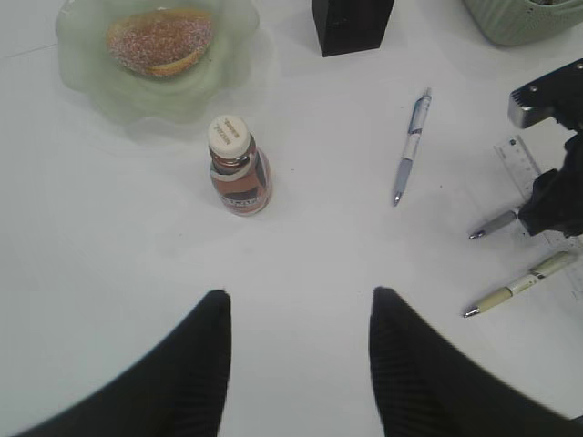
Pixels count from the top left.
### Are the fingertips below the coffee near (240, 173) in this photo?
Yes

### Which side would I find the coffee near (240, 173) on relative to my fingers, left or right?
Left

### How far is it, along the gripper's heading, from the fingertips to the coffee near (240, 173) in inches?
~10.3 inches

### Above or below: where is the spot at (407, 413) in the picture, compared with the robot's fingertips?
Below

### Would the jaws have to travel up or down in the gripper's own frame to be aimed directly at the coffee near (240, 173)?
Down

